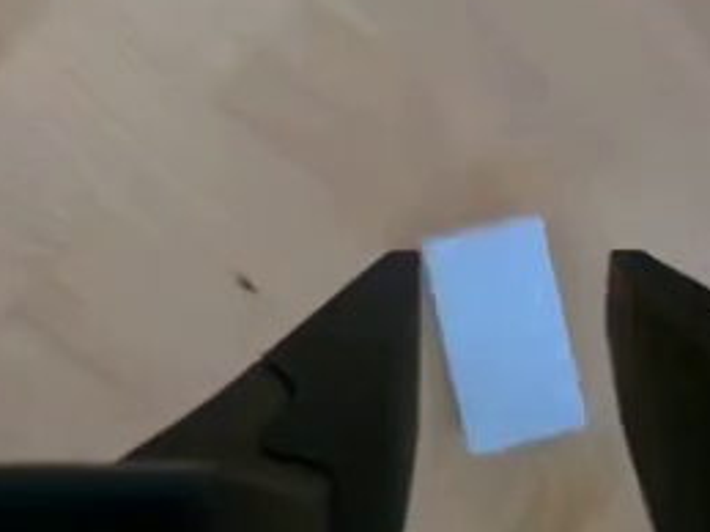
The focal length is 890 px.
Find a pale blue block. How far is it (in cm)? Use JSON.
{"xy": [492, 278], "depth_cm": 24.5}
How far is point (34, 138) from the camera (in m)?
0.243
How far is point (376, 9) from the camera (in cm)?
25.3
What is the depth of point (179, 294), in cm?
25.0
